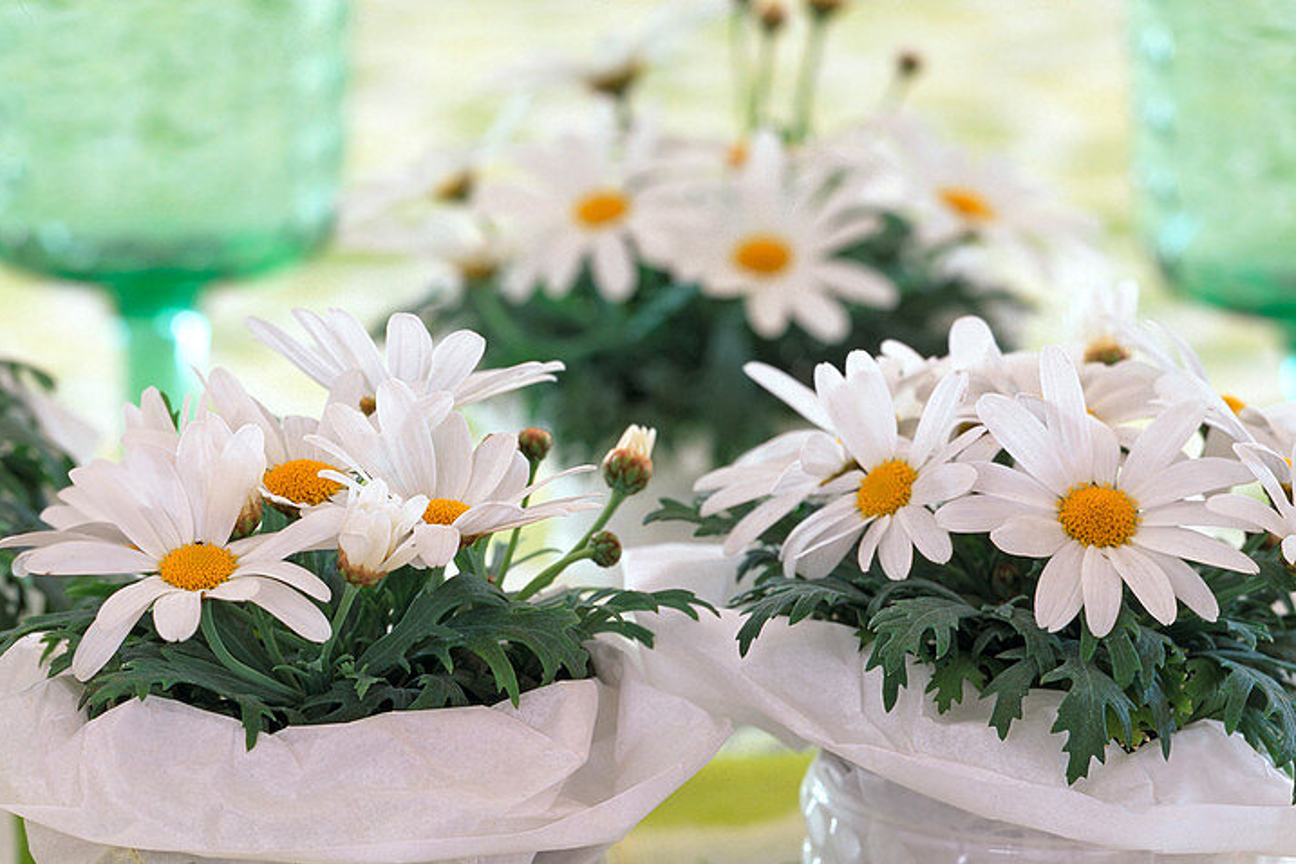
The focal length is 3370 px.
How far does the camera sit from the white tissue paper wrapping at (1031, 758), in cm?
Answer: 54.6 cm.
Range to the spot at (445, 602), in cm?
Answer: I'd estimate 53.8 cm.
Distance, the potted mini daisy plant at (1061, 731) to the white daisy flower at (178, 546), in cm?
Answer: Roughly 14.5 cm in a straight line.
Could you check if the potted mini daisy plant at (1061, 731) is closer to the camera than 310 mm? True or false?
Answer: false
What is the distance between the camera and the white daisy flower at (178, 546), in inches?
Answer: 21.1 in.
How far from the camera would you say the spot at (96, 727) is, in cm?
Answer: 53.1 cm, roughly.
